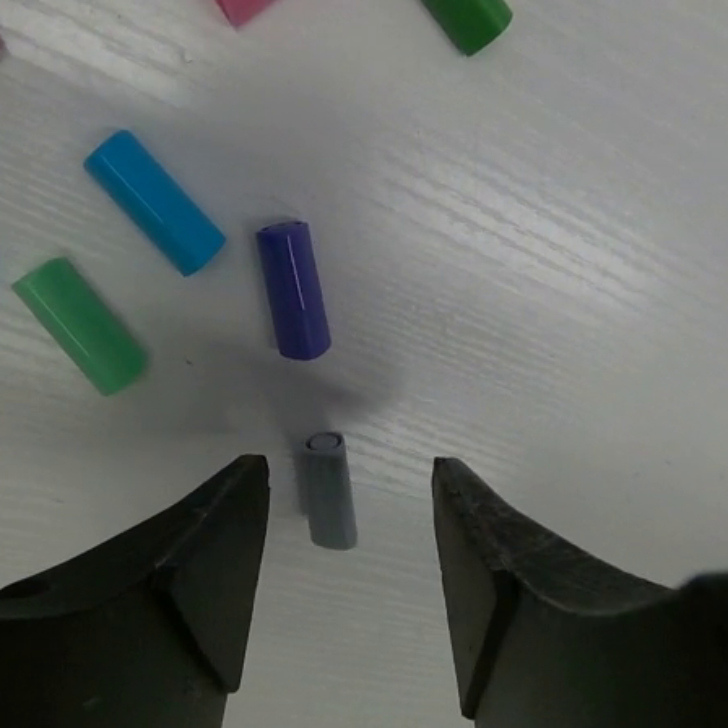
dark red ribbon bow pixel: Not in frame
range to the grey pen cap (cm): 17
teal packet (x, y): Not in this picture
